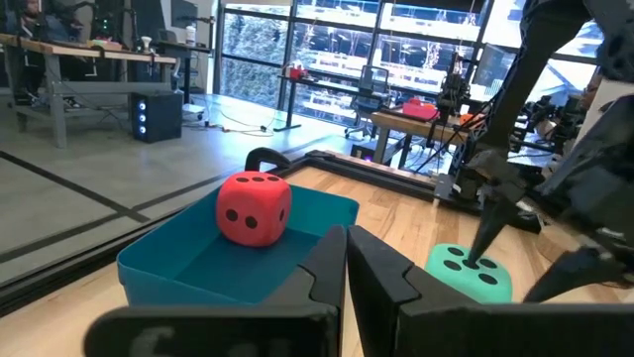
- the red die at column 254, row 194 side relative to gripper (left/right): left
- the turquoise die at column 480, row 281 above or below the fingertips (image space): below
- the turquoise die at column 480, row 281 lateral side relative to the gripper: right
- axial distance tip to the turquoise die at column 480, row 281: 155mm
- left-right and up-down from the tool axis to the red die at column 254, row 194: 91mm left; 95mm down
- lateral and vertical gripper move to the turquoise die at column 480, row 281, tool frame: 142mm right; 136mm down
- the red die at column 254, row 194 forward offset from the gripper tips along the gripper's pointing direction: 270mm
